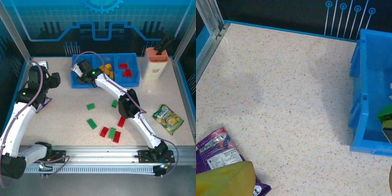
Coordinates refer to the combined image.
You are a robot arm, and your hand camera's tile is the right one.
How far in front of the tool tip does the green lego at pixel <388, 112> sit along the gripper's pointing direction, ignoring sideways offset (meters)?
0.229
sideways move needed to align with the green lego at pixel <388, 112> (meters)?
right: 0.116
